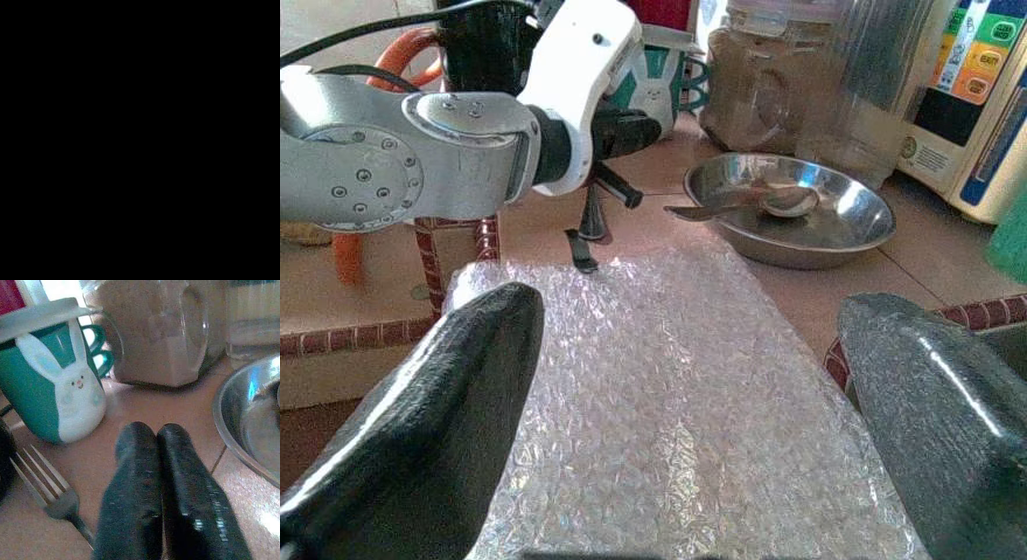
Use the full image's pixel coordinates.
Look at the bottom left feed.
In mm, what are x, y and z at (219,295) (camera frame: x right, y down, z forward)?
(68, -106, 199)

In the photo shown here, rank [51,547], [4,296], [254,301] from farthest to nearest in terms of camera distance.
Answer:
1. [4,296]
2. [254,301]
3. [51,547]

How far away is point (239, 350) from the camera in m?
0.23

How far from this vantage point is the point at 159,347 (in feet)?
0.68

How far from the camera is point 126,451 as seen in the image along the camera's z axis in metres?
0.08

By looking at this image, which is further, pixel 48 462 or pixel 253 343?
pixel 253 343

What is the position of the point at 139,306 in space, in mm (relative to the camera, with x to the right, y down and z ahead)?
(-1, -94, 193)

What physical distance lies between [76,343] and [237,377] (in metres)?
0.12

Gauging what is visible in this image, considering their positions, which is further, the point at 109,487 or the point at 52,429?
the point at 52,429

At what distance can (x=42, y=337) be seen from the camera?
155mm

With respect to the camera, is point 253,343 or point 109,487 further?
point 253,343

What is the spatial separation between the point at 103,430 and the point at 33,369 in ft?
0.26

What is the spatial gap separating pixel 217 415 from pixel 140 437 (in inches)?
3.21

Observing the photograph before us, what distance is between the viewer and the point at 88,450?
196mm

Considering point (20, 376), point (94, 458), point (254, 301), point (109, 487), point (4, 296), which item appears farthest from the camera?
point (4, 296)

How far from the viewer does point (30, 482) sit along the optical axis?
18.1cm

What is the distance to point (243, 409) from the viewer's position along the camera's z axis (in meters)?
0.17

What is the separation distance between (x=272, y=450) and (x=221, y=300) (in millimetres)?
135

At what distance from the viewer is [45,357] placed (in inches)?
6.28

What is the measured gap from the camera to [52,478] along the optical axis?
0.594ft

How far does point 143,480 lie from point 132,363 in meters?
0.19

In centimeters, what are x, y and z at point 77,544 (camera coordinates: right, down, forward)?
(-3.6, 7.1, 13.4)
